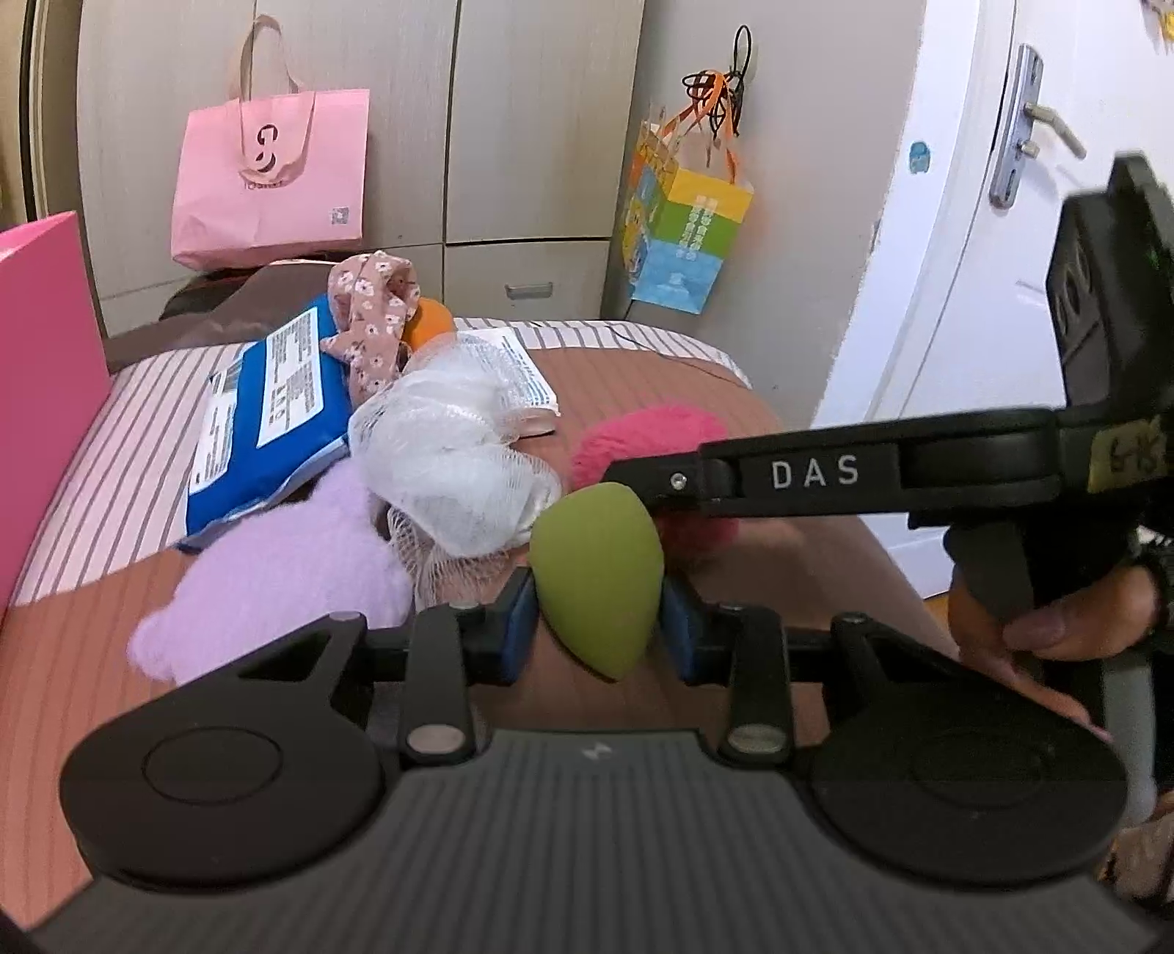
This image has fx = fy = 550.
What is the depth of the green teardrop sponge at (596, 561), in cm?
15.3
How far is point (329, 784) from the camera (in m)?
0.047
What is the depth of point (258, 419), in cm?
18.5
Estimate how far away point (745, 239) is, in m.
0.677
